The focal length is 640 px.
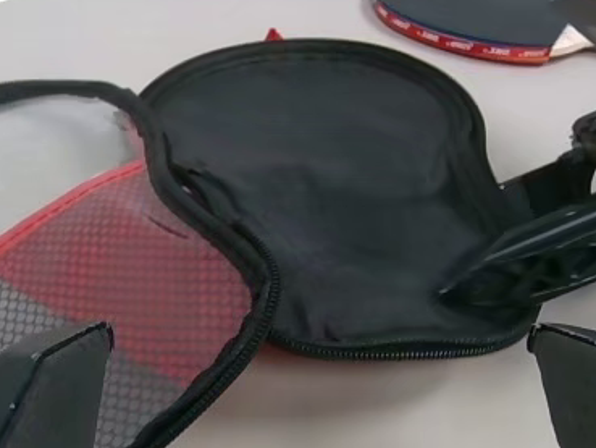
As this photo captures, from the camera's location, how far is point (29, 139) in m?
0.340

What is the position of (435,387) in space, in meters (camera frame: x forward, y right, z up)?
(0.235, 0.051, -0.061)

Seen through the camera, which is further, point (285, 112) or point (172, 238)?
point (285, 112)

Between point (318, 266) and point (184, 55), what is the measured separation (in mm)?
220

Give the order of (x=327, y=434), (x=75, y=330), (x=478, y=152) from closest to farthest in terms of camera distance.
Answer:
1. (x=75, y=330)
2. (x=327, y=434)
3. (x=478, y=152)

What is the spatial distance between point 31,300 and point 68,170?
0.113 meters

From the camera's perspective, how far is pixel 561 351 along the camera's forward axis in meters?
0.098

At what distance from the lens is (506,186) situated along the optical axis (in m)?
0.288

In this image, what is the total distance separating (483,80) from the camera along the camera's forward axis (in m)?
0.424

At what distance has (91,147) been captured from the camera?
0.336m

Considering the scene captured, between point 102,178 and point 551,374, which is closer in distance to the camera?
point 551,374

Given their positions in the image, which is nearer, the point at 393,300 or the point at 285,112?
the point at 393,300

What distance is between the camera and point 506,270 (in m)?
0.218

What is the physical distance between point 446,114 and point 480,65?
0.358 feet

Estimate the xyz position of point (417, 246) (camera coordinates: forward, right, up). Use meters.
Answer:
(0.272, 0.050, -0.010)

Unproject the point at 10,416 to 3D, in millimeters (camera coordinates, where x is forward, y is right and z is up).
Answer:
(64, -30, -20)

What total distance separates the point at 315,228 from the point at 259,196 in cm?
3.1

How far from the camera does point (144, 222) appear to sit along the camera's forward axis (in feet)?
0.816

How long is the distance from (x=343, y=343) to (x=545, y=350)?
12.0 cm

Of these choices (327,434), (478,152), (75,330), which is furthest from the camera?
(478,152)

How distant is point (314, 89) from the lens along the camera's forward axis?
36.8cm

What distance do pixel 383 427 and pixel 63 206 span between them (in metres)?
0.152

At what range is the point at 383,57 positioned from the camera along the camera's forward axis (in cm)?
39.2
